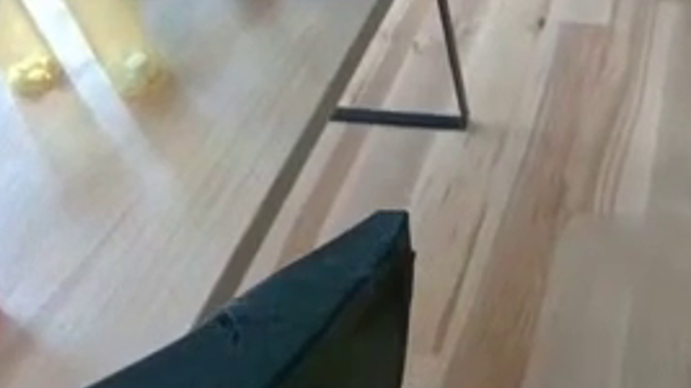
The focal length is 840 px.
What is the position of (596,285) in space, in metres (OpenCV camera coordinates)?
(0.126, 0.047, 0.415)

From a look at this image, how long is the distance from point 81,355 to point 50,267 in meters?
0.043

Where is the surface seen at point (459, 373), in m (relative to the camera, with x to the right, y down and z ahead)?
(0.055, 0.085, 0.406)

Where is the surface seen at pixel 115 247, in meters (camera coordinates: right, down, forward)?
(-0.075, 0.017, 0.312)

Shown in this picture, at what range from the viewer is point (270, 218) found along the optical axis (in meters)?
0.313

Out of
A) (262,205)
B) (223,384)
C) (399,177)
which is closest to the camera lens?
(223,384)

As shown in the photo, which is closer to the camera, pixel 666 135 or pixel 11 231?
pixel 11 231

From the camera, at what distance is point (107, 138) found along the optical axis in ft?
1.159

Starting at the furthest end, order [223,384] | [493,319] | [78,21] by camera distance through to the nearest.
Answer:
[493,319], [78,21], [223,384]

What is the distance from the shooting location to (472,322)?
0.423 m

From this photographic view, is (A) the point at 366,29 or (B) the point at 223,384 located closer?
(B) the point at 223,384

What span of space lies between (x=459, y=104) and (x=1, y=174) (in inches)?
10.72

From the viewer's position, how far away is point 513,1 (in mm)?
596

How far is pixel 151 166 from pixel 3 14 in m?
0.098

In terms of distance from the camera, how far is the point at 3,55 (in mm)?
387

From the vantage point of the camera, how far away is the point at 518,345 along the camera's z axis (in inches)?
15.99

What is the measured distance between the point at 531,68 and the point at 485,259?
0.515 ft

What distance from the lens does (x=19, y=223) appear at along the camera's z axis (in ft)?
1.092

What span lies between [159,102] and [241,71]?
0.113 ft

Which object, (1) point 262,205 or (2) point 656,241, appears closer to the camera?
(1) point 262,205

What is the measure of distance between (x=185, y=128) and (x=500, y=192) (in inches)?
7.76

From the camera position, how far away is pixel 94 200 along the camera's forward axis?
1.082ft

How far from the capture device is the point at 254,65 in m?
0.364
